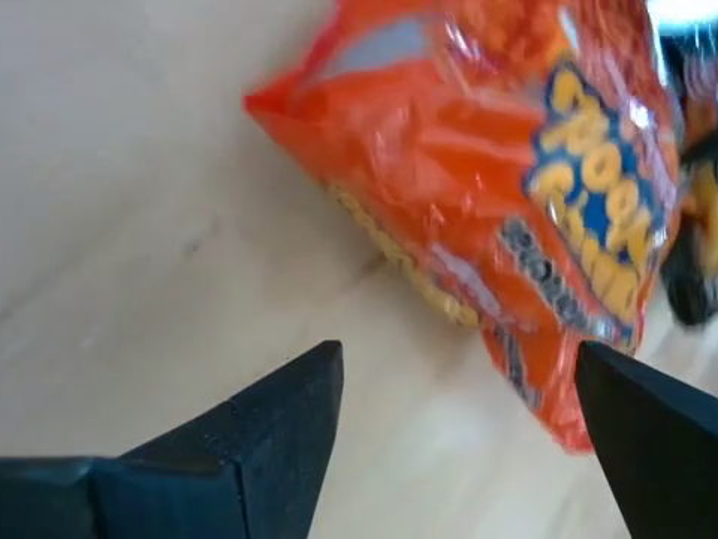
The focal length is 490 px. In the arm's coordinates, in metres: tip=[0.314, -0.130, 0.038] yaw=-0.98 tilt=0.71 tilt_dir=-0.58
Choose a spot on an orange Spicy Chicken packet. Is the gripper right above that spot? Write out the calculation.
Orange Spicy Chicken packet: pixel (473, 114)
Spot straight below the gripper: (367, 331)
Error right in the image ≈ 0.004 m
Error up in the image ≈ 0.054 m
Image right, in the arm's axes = (cos(yaw), sin(yaw)) = (cos(-0.98), sin(-0.98)) = (0.557, -0.830)
Image up, in the arm's axes = (-sin(yaw), cos(yaw)) = (0.830, 0.557)
Move = error right × image right + error up × image up = 0.004 × (0.557, -0.830) + 0.054 × (0.830, 0.557) = (0.047, 0.027) m
Goal = tip + move = (0.314, -0.130) + (0.047, 0.027) = (0.361, -0.103) m
Length of the move = √(0.047² + 0.027²) = 0.054 m
Lined up (within 0.02 m)? 0.054 ≥ 0.02, so no
